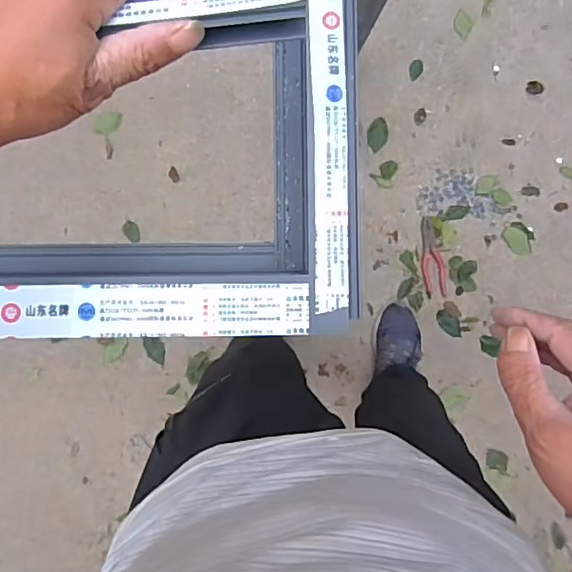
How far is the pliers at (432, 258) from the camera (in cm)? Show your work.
Edge pixels: (424, 216), (441, 300)
True size across the line of sight ≈ 21.0 cm
Apparent size = √((441 - 424)² + (300 - 216)²) = 86 px
Focal length ≈ 550 px
Depth = focal length × true size / apparent size = 550 × 21.0 / 86 = 134.3 cm
